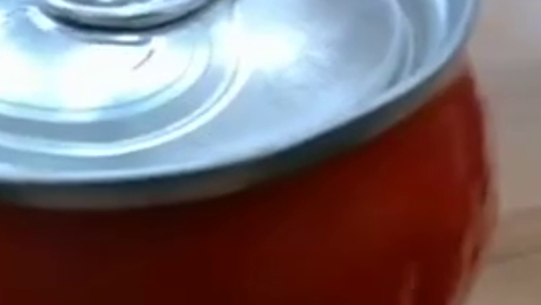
Which of pixel x=503, y=259 and the Fanta can at x=164, y=273 is the camera farther from?
(A) the Fanta can at x=164, y=273
(B) pixel x=503, y=259
B
Under 10 centimetres from the camera, pixel x=229, y=190?
(A) Yes
(B) No
A
I'd like the distance from the camera to pixel x=120, y=289.
(A) 6.0 centimetres
(B) 11.8 centimetres
(C) 23.2 centimetres
(D) 45.5 centimetres
A
Where along the depth axis is pixel x=346, y=144, counting from the camera?
(A) 3.9 centimetres
(B) 7.1 centimetres
B
